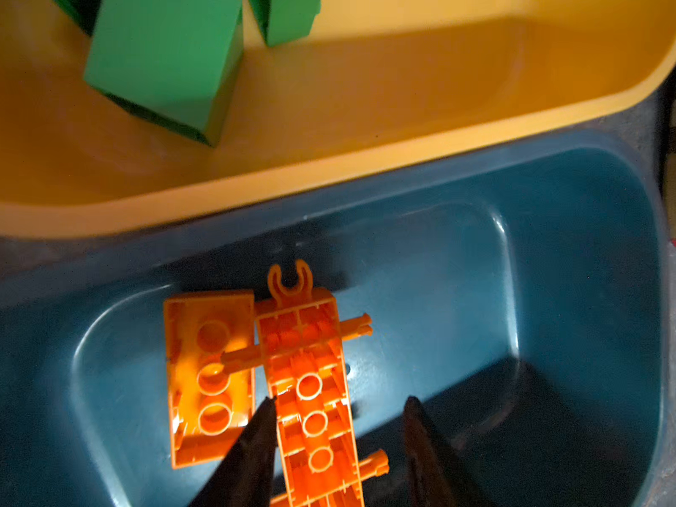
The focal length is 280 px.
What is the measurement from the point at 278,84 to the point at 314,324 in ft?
0.307

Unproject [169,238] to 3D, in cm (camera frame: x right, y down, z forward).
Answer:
(-3.4, -0.3, 5.7)

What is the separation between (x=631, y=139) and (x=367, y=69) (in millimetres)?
198

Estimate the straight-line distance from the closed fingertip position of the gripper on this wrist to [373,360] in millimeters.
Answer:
56

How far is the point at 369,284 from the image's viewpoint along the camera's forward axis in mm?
142

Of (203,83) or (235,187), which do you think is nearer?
(235,187)

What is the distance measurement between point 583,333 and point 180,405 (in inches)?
7.43

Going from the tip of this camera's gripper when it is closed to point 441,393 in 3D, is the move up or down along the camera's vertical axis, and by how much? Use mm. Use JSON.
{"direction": "down", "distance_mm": 26}

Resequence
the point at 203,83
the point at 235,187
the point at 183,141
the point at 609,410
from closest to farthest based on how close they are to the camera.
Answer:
the point at 235,187 → the point at 203,83 → the point at 183,141 → the point at 609,410

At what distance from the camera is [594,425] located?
14.3 centimetres

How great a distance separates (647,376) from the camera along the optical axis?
0.122 m

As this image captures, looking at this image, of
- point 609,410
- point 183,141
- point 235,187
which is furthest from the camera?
point 609,410

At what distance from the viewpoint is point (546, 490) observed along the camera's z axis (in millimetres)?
139

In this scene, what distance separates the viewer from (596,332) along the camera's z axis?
13.7 cm

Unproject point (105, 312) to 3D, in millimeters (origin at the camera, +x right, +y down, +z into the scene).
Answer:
(-87, 21, 106)

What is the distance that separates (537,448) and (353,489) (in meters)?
0.105

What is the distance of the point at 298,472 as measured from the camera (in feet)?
0.399

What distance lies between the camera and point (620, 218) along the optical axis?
112 millimetres

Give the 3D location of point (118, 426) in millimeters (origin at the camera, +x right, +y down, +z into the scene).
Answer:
(-87, 65, 114)

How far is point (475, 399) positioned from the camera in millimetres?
172

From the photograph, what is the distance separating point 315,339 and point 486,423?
13.3cm

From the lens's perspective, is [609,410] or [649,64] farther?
[609,410]

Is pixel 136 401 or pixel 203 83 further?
pixel 136 401

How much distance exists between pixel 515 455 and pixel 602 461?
37mm

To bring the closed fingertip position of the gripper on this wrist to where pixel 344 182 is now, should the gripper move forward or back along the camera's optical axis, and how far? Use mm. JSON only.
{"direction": "back", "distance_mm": 28}

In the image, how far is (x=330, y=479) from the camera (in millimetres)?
125

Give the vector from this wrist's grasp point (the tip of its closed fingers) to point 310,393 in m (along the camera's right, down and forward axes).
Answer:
(-0.012, 0.003, 0.021)
